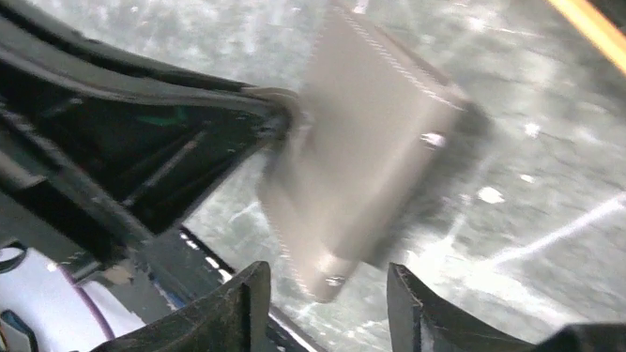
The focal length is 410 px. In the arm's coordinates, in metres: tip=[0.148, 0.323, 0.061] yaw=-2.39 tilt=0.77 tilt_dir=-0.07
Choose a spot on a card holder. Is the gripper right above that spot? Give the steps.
Card holder: at (376, 107)
Spot straight below the gripper: (350, 259)
Gap right in the picture ≈ 0.007 m
Gap up in the picture ≈ 0.058 m
Picture right, in the arm's axes = (cos(yaw), sin(yaw)) = (cos(-2.39), sin(-2.39)) = (-0.731, -0.683)
Picture up, in the arm's axes = (-sin(yaw), cos(yaw)) = (0.683, -0.731)
Move = gap right · picture right + gap up · picture up = 0.007 · (-0.731, -0.683) + 0.058 · (0.683, -0.731) = (0.034, -0.047) m
Goal = tip + move = (0.148, 0.323) + (0.034, -0.047) = (0.182, 0.276) m
Distance to move = √(0.034² + (-0.047)²) = 0.058 m
Lined up (within 0.02 m)? 0.058 ≥ 0.02, so no
